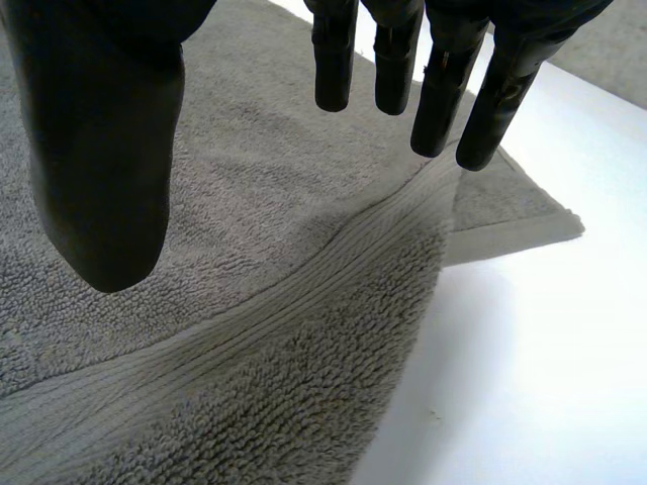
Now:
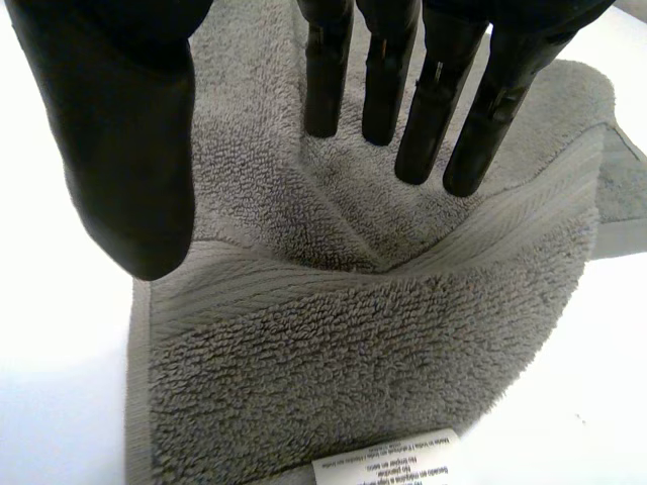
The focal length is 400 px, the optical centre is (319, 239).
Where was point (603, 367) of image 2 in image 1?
[461, 363]
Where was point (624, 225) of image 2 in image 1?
[493, 229]
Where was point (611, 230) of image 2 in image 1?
[480, 234]
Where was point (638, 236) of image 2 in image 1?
[506, 238]
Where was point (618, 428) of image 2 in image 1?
[471, 421]
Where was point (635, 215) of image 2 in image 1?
[505, 219]
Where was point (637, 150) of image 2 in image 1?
[511, 161]
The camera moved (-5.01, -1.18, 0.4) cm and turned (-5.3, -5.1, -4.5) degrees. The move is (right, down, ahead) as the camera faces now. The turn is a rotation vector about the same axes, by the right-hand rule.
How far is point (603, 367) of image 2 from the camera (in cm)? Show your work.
Same point in image 1: (461, 363)
Lens distortion: small
Corrected for the turn = (461, 363) rotated by (5.3, 5.1, 4.5) degrees = (489, 339)
Shift in x = 489 - 603 = -114 px
Pixels from centre = 489 - 319 = 170 px
Depth = (focal length * move right - pixels from centre * move ahead) / shift = (400 * (-5.01) - 170 * 0.4) / (-114) = (-2004 - 68) / (-114) = -2072 / (-114) = 18.2 cm
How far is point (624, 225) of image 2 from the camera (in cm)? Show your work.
Same point in image 1: (493, 229)
Lens distortion: small
Corrected for the turn = (493, 229) rotated by (5.3, 5.1, 4.5) degrees = (540, 206)
Shift in x = 540 - 624 = -84 px
Pixels from centre = 540 - 319 = 221 px
Depth = (focal length * move right - pixels from centre * move ahead) / shift = (400 * (-5.01) - 221 * 0.4) / (-84) = (-2004 - 88.4) / (-84) = -2092.4 / (-84) = 24.9 cm
